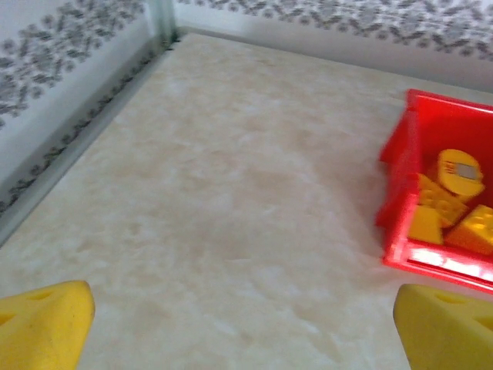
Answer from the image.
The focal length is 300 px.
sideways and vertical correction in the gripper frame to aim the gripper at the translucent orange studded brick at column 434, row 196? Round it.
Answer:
Right by 19 centimeters, then down by 7 centimeters
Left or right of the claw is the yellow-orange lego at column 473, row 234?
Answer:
Right
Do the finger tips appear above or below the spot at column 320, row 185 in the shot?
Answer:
Below
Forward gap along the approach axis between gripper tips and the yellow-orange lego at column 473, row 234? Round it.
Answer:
15 centimeters
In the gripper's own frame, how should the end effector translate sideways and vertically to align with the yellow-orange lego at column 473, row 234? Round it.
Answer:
Right by 20 centimeters, then down by 8 centimeters
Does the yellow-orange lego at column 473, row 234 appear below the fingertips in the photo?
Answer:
No
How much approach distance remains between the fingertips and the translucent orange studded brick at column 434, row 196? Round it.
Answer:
20 centimeters
